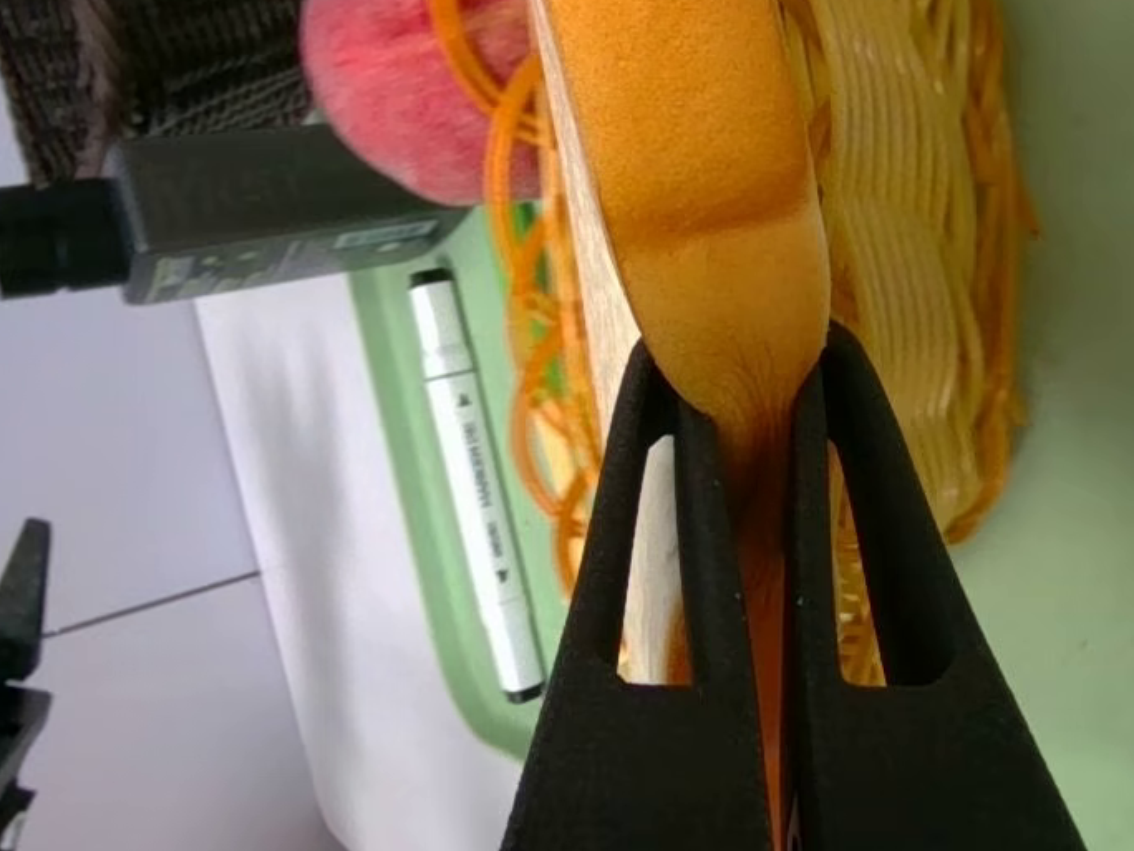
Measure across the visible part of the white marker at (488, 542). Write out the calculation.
Actual size ≈ 15.0 cm
Endpoints: (426, 272), (525, 700)
Size in the image = √((525 − 426)² + (700 − 272)²) = 439 px
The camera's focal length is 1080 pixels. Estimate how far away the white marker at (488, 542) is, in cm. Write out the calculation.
Depth = focal length × actual size / size in the image = 1080 × 15.0 / 439 = 36.9 cm
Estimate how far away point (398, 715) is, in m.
0.557
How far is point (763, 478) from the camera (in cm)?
10.7
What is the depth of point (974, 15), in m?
0.165
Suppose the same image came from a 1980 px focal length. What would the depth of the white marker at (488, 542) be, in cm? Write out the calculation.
Depth = focal length × actual size / size in the image = 1980 × 15.0 / 439 = 67.7 cm
